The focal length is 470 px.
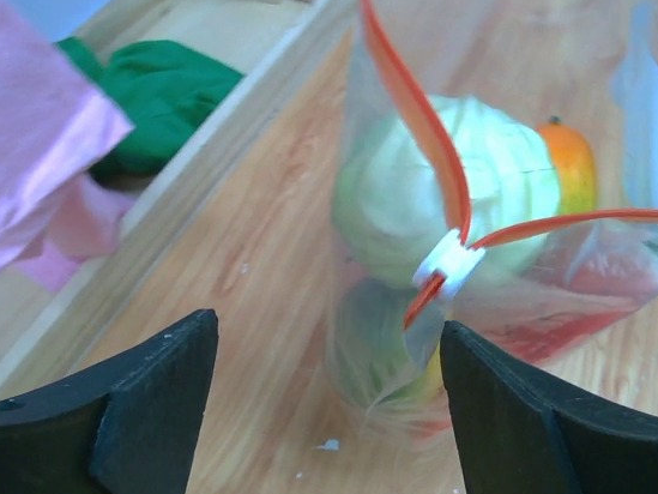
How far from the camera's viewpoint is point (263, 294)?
0.38m

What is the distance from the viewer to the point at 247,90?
17.04 inches

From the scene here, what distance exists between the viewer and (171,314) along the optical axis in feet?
1.24

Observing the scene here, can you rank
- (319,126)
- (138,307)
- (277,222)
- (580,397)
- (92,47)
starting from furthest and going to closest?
(92,47) > (319,126) > (277,222) > (138,307) > (580,397)

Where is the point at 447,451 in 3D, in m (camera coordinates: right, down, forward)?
(0.079, 0.136, 0.306)

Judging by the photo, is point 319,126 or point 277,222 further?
point 319,126

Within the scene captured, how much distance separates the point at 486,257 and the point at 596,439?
4.56 inches

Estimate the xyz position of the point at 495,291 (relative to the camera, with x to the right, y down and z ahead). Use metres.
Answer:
(0.065, 0.018, 0.183)

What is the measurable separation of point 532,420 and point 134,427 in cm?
7.3

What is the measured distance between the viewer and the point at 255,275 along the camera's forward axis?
39.1 centimetres

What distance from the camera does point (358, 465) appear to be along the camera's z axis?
30.6cm

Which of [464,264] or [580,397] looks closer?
[580,397]

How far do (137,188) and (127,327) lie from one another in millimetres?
137

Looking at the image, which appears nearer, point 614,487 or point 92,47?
point 614,487

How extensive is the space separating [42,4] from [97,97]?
46.7cm

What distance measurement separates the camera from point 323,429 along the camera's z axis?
320 mm

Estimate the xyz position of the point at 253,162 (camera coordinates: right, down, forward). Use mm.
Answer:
(-73, -81, 456)

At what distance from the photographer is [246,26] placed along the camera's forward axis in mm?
564

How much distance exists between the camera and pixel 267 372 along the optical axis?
0.35 m

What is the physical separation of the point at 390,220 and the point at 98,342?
0.970 ft

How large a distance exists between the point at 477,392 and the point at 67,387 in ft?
0.28

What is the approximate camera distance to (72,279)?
0.34 m

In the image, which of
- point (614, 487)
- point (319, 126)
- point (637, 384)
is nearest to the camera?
point (614, 487)
